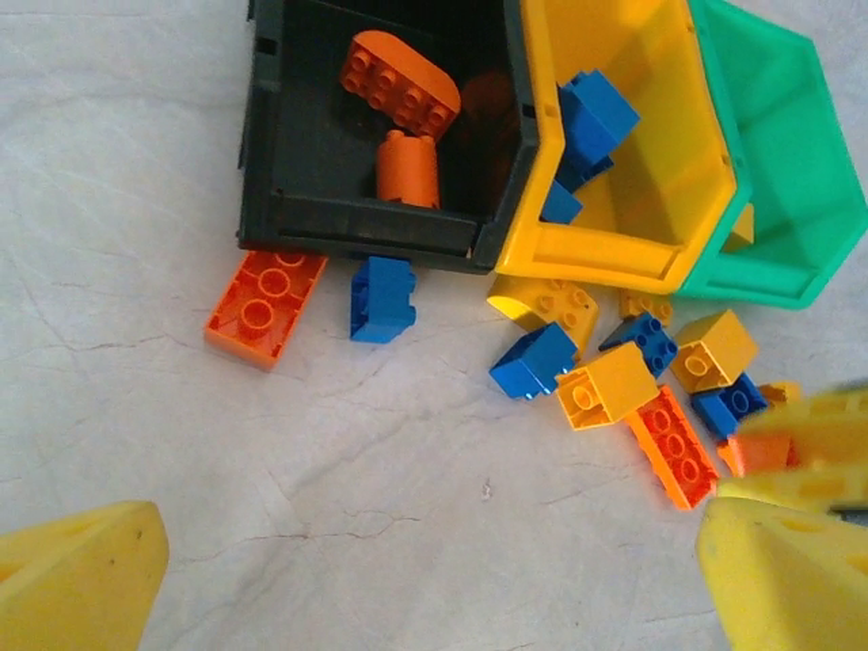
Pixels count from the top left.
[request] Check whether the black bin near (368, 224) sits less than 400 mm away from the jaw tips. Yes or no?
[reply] Yes.
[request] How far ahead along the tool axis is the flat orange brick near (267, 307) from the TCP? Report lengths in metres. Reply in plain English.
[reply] The flat orange brick near (267, 307) lies ahead of the gripper tips, along the gripper axis, by 0.136 m.
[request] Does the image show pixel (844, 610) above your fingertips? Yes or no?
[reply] No.
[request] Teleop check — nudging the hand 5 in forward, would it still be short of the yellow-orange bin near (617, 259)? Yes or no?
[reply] Yes.
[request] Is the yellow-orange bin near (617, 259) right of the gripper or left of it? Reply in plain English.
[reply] Relative to my fingers, the yellow-orange bin near (617, 259) is on my right.
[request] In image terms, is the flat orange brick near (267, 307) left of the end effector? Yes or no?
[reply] Yes.
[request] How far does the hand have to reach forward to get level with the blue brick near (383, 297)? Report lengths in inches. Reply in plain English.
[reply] To be level with the blue brick near (383, 297), the gripper must still advance 5.8 in.
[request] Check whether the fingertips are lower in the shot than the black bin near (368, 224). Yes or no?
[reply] Yes.
